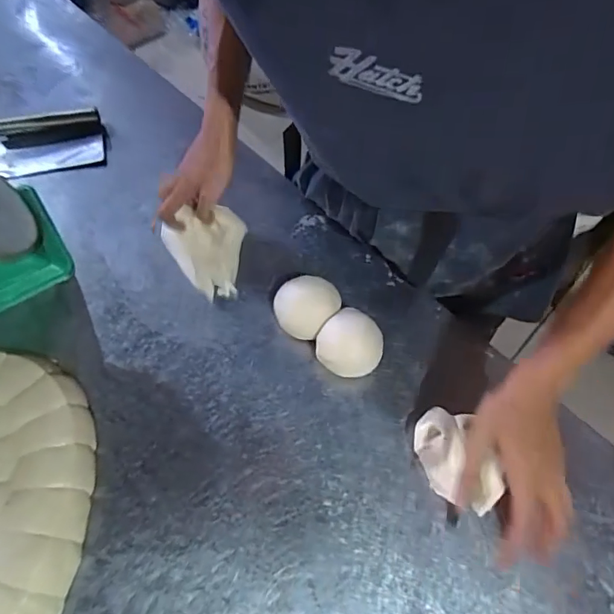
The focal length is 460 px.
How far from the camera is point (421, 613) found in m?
0.457

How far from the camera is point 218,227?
605 millimetres

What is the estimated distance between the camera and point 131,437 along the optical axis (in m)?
0.514

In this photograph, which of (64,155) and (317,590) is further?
(64,155)

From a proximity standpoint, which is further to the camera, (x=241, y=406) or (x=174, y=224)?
(x=174, y=224)

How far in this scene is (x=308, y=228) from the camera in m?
0.655

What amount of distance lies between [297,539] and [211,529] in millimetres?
89

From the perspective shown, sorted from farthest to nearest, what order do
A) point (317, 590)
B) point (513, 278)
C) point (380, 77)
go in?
point (513, 278), point (317, 590), point (380, 77)

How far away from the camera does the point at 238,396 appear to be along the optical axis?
0.547m

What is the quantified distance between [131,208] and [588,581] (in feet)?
2.316

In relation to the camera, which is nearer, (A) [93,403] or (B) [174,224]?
(A) [93,403]

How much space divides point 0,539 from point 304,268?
431 mm

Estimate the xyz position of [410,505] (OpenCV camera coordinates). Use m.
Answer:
(0.112, 0.215, 0.501)

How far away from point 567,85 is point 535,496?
33.3cm

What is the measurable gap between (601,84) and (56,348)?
61.7 cm

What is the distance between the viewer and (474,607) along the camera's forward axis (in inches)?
18.12

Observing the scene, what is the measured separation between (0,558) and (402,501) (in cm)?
39.2

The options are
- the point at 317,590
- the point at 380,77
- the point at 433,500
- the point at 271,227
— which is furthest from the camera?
the point at 271,227

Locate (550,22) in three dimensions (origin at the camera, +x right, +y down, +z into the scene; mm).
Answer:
(140, -164, 266)

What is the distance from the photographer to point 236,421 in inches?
20.93

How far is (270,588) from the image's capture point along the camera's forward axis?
45.6cm

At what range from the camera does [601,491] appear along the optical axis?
0.514 meters

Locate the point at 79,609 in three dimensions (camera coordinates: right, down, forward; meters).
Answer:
(-0.215, 0.287, 0.439)
